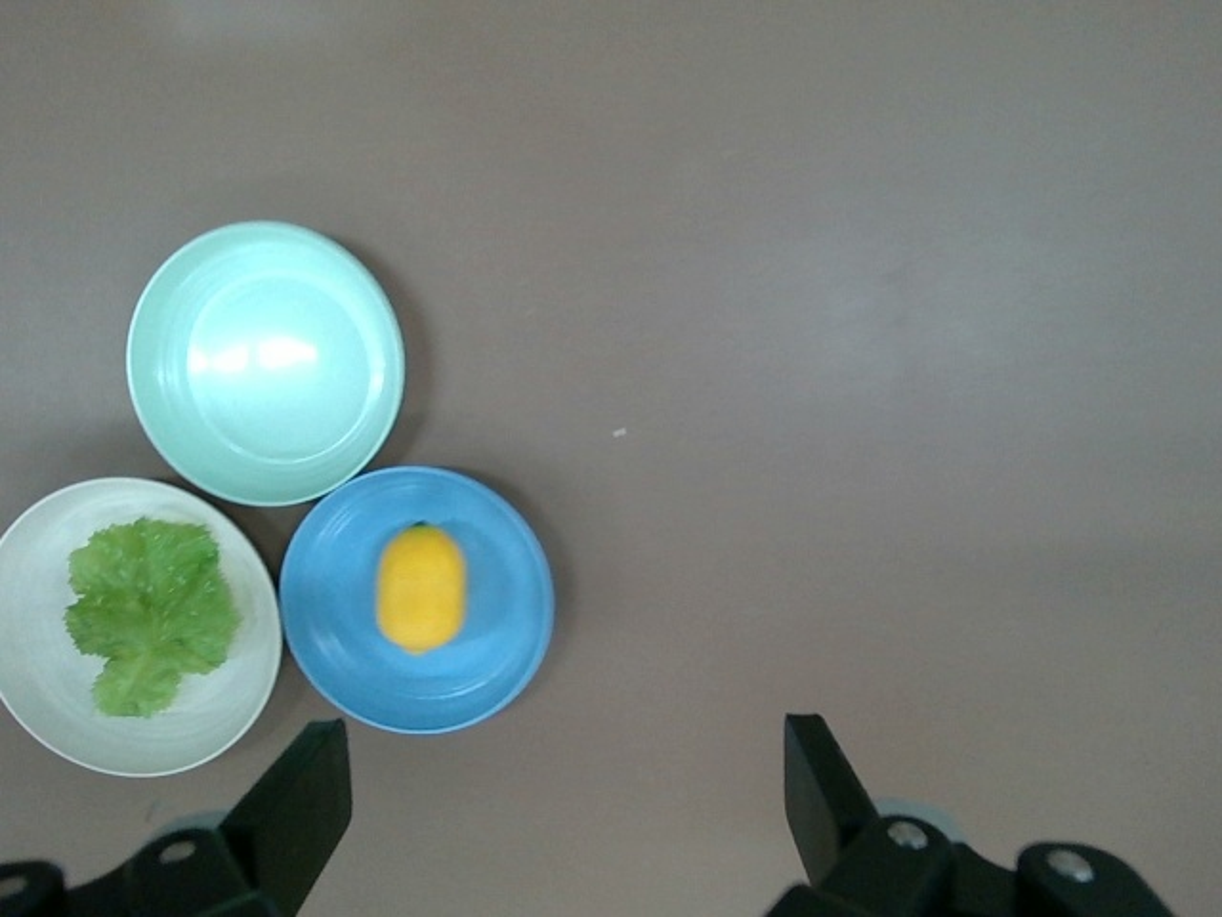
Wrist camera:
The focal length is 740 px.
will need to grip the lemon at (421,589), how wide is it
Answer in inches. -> About 2.3 inches across.
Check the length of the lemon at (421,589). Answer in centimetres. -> Maybe 8.8 centimetres.
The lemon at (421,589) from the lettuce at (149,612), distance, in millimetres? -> Somewhere around 216 millimetres.
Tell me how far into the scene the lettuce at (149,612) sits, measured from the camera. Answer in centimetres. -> Depth: 53.4 centimetres.
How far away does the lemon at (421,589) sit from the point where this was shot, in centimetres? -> The camera is 49.2 centimetres from the lemon at (421,589).
